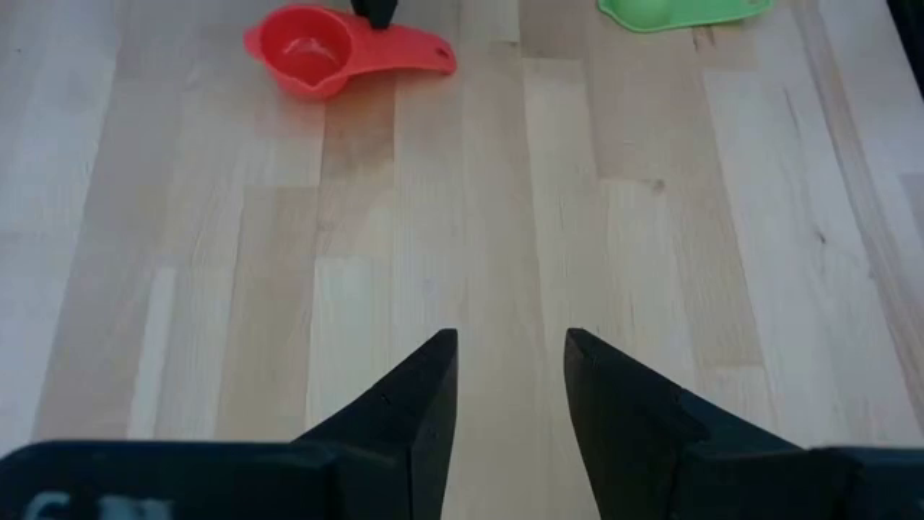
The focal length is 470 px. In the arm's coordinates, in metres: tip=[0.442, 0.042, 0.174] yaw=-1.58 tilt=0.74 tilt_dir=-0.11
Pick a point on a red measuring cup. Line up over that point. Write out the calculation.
Red measuring cup: at (315, 44)
Where the gripper would land: (458, 412)
Offset right in the image ≈ -0.100 m
Offset up in the image ≈ 0.232 m
Image right, in the arm's axes = (cos(yaw), sin(yaw)) = (cos(-1.58), sin(-1.58)) = (-0.009, -1.000)
Image up, in the arm's axes = (-sin(yaw), cos(yaw)) = (1.000, -0.009)
Move = offset right × image right + offset up × image up = -0.100 × (-0.009, -1.000) + 0.232 × (1.000, -0.009) = (0.233, 0.098) m
Target = tip + move = (0.442, 0.042) + (0.233, 0.098) = (0.675, 0.140) m
Length of the move = √(0.233² + 0.098²) = 0.253 m
Lined up to begin with (within 0.02 m)? 0.253 ≥ 0.02, so no
